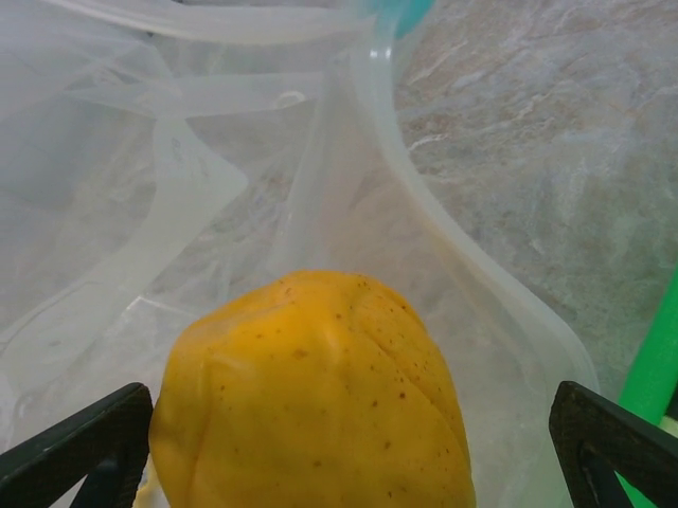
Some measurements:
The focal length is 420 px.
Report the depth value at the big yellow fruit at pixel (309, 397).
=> ~79 mm
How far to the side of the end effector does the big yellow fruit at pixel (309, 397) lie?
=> Left: 8 mm
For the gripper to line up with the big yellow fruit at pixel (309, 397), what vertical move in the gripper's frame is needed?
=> Up: 14 mm
